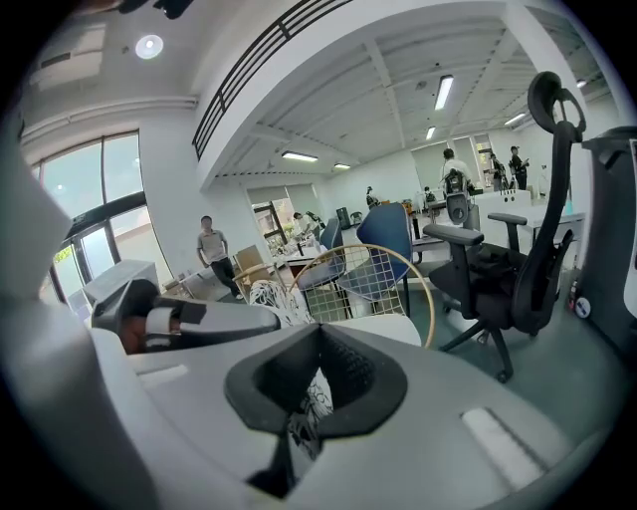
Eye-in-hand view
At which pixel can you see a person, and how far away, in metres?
(211, 250), 2.16 m
